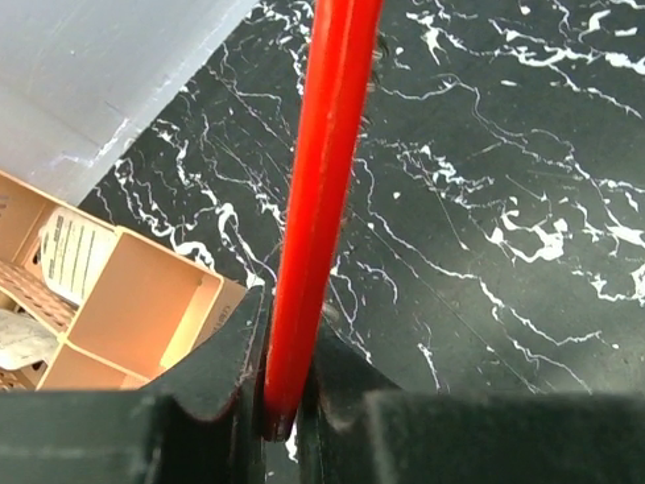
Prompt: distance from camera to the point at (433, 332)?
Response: Around 12.0 inches.

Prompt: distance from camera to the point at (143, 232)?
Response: Around 18.5 inches.

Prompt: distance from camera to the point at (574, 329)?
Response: Around 10.7 inches.

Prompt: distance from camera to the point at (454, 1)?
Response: Around 15.4 inches.

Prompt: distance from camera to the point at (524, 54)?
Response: Around 13.6 inches.

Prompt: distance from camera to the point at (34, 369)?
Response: Around 15.8 inches.

